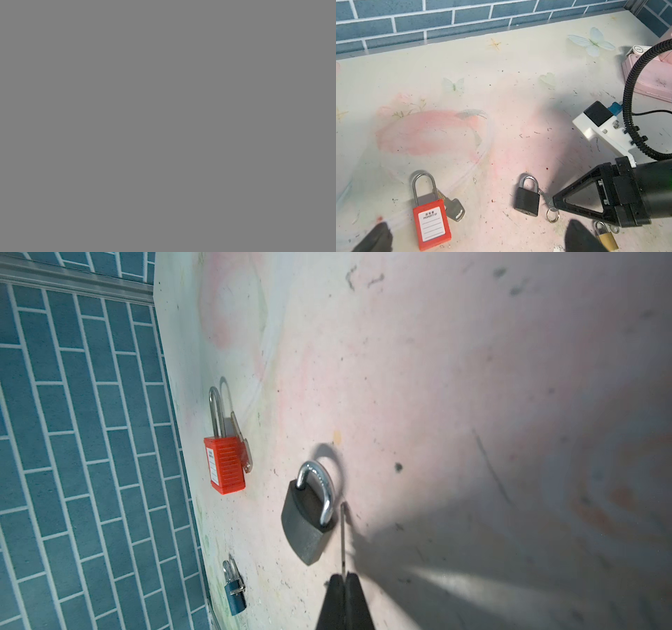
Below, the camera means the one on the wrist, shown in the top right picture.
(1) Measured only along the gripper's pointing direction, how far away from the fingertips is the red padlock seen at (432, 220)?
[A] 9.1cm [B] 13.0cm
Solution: B
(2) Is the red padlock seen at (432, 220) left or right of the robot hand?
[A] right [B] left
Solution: B
